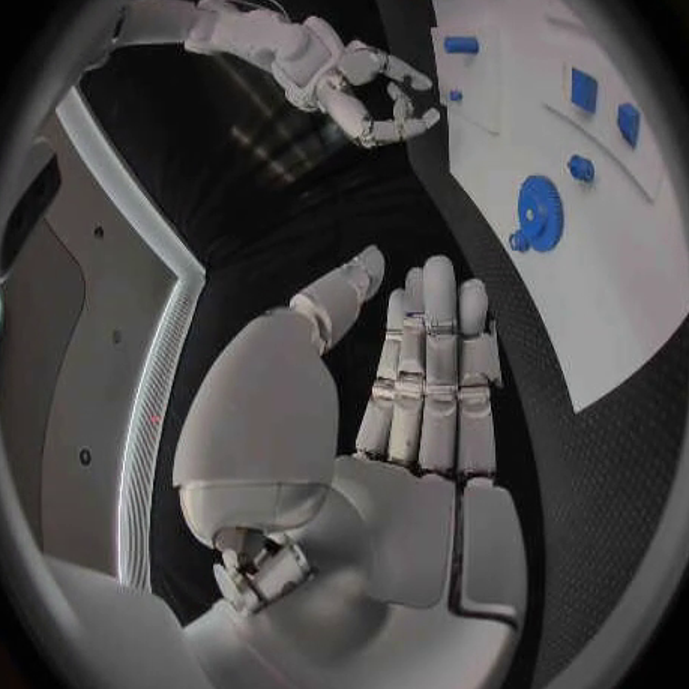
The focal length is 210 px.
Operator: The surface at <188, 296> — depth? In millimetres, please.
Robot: 1508 mm
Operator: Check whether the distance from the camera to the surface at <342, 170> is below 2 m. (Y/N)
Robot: Y
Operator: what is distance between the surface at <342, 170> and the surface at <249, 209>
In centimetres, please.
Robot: 70.2 cm
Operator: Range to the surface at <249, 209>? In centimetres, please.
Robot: 128.1 cm
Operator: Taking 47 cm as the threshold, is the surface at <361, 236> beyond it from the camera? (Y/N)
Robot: Y
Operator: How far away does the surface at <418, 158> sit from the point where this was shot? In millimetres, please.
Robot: 448 mm
